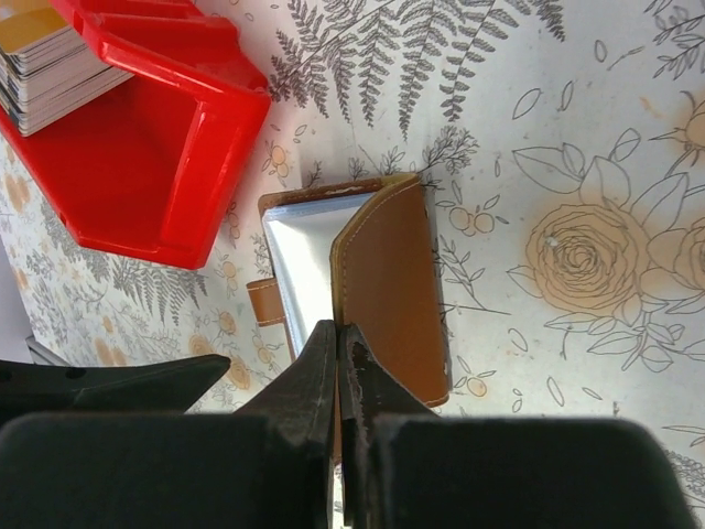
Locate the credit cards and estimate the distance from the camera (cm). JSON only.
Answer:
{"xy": [47, 61], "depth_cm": 24.2}

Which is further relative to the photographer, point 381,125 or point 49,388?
point 49,388

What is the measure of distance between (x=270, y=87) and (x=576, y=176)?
150 millimetres

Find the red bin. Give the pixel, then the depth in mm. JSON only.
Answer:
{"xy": [201, 189], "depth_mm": 236}

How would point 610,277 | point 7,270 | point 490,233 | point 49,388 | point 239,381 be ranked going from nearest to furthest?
point 610,277
point 490,233
point 49,388
point 239,381
point 7,270

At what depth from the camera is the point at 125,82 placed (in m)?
0.301

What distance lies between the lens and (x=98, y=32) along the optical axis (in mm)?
178

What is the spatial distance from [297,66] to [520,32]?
0.340 ft

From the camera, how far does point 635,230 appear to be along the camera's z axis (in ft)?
0.509

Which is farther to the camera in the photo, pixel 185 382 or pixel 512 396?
pixel 185 382

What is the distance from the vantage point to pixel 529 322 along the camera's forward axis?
18.8 cm

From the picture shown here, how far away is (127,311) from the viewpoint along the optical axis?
43.7 centimetres

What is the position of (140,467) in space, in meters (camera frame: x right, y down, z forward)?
(-0.014, 0.013, 0.030)

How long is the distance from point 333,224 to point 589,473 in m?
0.167

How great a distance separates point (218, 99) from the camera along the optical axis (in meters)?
0.197

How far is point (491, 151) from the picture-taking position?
17.7cm

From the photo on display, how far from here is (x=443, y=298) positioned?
210 mm

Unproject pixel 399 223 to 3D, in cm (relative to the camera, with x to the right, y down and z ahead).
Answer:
(1.7, -1.5, 17.3)

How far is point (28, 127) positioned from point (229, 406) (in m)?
0.231
